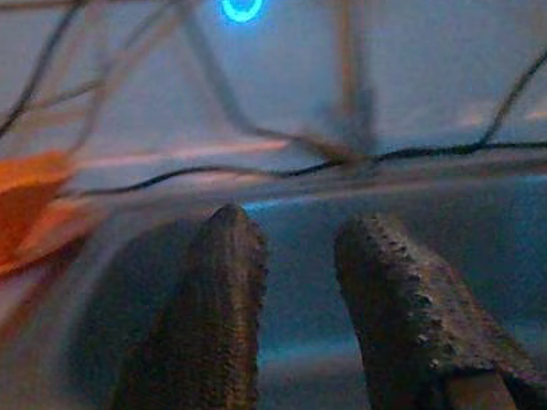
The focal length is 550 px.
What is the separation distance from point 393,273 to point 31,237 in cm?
33.0

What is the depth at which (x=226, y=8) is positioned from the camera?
1.686 ft

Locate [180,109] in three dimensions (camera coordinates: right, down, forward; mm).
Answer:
(-95, -96, 549)

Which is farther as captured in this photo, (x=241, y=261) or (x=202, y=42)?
(x=202, y=42)

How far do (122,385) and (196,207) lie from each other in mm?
423

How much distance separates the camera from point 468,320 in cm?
6.8

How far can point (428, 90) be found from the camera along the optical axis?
0.581m

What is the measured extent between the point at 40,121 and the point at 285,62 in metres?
0.250

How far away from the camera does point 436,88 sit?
580mm

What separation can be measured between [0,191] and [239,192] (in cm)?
24.7

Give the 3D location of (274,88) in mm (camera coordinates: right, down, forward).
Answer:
(1, -117, 547)

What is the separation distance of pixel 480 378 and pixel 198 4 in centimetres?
50.3

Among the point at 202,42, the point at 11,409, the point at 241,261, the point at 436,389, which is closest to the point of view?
the point at 436,389

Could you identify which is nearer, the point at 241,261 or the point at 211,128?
the point at 241,261

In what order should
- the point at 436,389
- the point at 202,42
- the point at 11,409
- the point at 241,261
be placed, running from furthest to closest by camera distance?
the point at 202,42, the point at 11,409, the point at 241,261, the point at 436,389

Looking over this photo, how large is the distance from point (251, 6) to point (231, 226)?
0.467 meters

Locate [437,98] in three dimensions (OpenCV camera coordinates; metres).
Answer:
(0.176, -0.114, 0.585)

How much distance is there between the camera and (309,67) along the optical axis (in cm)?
54.1

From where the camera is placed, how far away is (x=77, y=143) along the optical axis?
0.546 m

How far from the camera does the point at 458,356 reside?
6.2 cm

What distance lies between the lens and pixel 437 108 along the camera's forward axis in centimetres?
58.8

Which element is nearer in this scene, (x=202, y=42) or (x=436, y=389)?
(x=436, y=389)

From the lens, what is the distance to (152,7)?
1.663 feet
